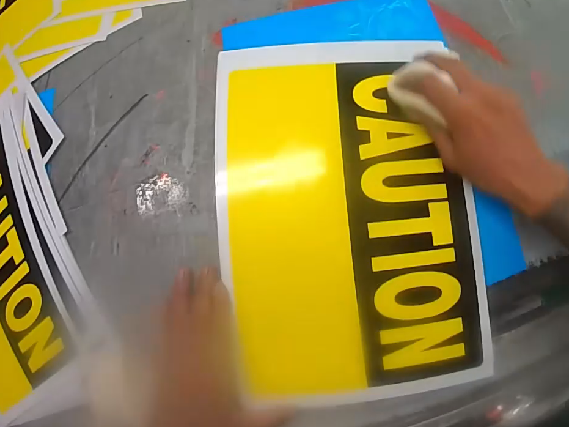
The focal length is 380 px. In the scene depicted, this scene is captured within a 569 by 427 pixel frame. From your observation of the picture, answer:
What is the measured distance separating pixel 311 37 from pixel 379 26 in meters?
0.079

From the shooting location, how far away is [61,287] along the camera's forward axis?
1.213ft

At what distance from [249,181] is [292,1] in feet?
0.719

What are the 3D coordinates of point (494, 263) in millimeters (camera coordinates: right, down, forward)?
(203, 54, 327)

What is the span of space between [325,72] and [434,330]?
0.278m

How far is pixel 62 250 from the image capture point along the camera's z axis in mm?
372

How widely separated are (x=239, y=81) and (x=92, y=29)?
24.3cm

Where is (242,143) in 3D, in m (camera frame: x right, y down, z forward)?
(-0.042, -0.067, 0.363)

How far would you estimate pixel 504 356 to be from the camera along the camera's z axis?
31.1 centimetres

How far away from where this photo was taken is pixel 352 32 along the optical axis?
0.378 m

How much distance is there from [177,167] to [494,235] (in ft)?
1.076

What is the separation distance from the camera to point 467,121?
28.1 cm

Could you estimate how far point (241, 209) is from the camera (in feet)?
1.156

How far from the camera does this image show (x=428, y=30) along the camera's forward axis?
0.370m

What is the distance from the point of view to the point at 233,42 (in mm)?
387

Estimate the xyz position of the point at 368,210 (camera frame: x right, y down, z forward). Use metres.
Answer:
(0.078, -0.003, 0.344)

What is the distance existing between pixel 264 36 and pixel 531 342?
437 mm

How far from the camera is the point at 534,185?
0.867 ft
